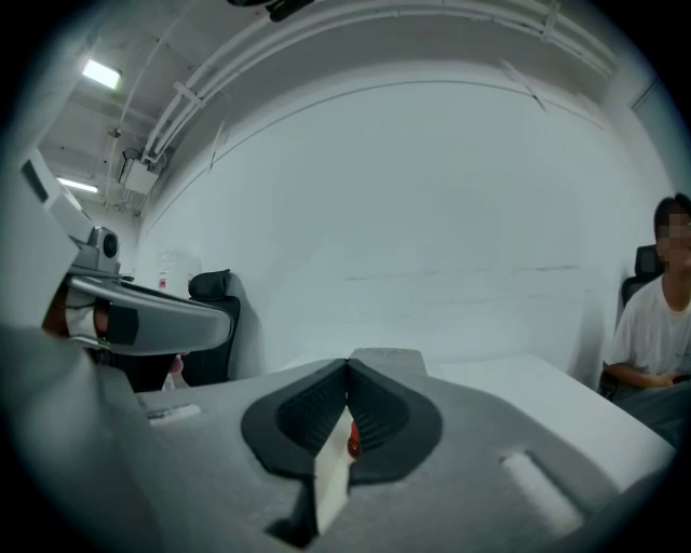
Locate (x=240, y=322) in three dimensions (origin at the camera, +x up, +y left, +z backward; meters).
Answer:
(-0.253, 0.583, -0.779)

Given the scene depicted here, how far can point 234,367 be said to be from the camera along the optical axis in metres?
0.80

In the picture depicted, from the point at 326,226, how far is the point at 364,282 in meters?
0.27

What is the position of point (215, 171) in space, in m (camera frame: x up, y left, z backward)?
(0.849, 1.068, -0.970)

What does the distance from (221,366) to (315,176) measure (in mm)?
1010

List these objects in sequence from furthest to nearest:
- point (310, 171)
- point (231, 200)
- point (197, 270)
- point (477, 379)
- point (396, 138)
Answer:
point (197, 270), point (231, 200), point (310, 171), point (396, 138), point (477, 379)

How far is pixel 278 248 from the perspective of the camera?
71.3 centimetres

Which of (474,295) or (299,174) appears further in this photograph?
(299,174)

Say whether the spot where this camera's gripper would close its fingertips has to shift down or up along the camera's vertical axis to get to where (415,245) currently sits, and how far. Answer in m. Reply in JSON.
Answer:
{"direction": "up", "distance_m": 0.159}

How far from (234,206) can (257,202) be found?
0.21 m

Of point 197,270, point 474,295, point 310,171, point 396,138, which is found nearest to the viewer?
point 474,295

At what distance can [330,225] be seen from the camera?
25.18 inches

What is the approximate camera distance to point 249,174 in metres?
0.82

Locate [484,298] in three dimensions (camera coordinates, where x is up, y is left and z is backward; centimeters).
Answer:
(-7.8, -46.9, -46.1)

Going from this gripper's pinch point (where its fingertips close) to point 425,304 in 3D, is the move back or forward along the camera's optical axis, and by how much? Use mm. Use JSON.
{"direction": "forward", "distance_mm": 417}

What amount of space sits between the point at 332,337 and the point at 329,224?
45.5cm

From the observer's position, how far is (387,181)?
1.894 ft

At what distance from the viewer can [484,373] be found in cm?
37.0

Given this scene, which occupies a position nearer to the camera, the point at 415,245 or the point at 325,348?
the point at 415,245

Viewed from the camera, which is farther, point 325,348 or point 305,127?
point 305,127

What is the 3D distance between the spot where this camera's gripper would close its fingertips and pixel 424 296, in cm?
50.0

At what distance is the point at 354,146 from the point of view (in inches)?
24.56

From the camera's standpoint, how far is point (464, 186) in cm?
48.7

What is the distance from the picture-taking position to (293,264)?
0.68 meters

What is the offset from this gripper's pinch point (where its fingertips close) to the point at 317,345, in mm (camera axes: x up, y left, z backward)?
(-233, 115, -534)

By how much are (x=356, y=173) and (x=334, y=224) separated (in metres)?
0.24

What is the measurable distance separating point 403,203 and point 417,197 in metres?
0.06
